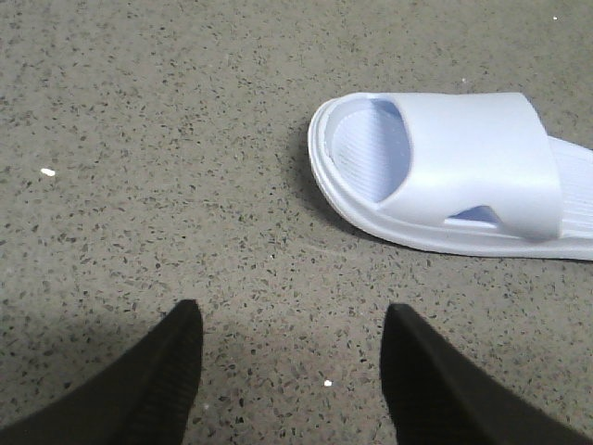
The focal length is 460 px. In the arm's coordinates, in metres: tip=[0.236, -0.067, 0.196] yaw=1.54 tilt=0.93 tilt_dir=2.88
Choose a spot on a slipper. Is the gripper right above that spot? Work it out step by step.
Slipper: pixel (447, 173)
Where the gripper would land: (225, 387)
Error right in the image ≈ 0.093 m
Error up in the image ≈ 0.100 m
Image right, in the arm's axes = (cos(yaw), sin(yaw)) = (cos(1.54), sin(1.54)) = (0.031, 1.000)
Image up, in the arm's axes = (-sin(yaw), cos(yaw)) = (-1.000, 0.031)
Move = error right × image right + error up × image up = 0.093 × (0.031, 1.000) + 0.100 × (-1.000, 0.031) = (-0.097, 0.096) m
Goal = tip + move = (0.236, -0.067) + (-0.097, 0.096) = (0.139, 0.029) m
Length of the move = √((-0.097)² + 0.096²) = 0.136 m
Lined up (within 0.02 m)? 0.136 ≥ 0.02, so no
